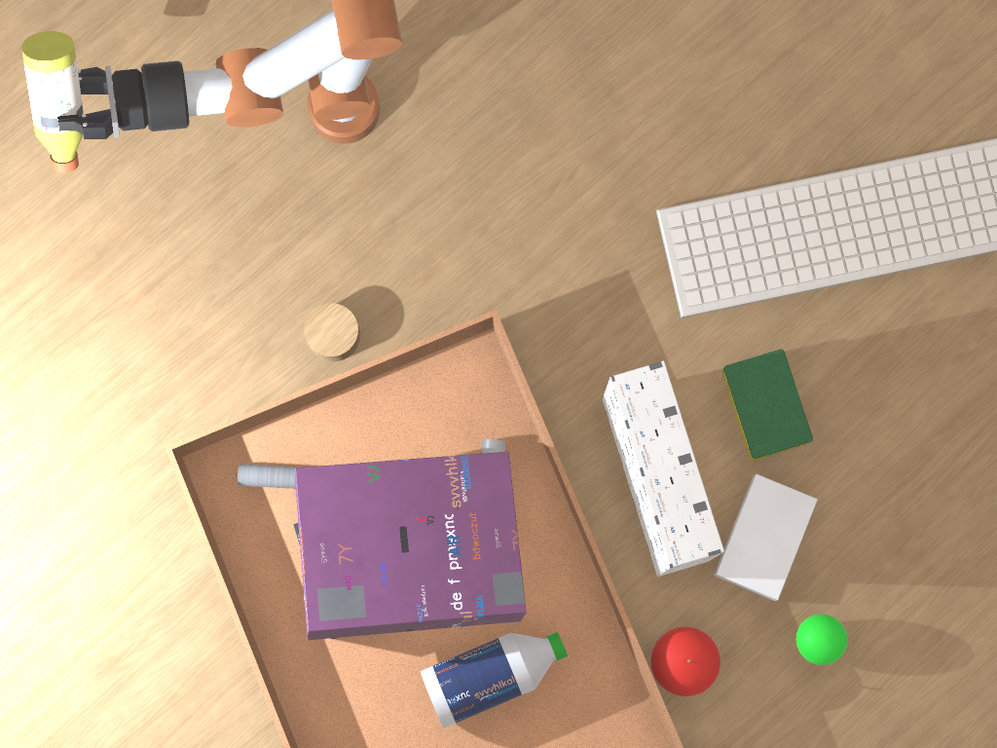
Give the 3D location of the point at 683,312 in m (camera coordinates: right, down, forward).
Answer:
(0.213, -0.071, 2.293)

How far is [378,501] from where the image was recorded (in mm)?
2147

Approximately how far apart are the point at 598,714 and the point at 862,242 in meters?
0.623

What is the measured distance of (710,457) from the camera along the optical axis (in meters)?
2.281

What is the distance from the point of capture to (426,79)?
7.714 ft

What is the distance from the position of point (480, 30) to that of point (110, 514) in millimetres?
715

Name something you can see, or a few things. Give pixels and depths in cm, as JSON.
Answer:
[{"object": "cylinder", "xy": [332, 332], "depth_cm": 226.7}, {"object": "sponge", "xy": [766, 404], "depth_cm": 226.0}]

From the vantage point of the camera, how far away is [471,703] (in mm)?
2174

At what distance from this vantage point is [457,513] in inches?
84.71

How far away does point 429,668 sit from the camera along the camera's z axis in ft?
7.205

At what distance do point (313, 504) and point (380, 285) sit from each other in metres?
0.305

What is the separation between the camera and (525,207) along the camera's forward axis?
7.634 feet

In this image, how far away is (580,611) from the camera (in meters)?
2.250

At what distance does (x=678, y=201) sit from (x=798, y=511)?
0.391 metres

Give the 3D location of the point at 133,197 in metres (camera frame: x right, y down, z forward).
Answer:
(-0.428, -0.208, 2.329)
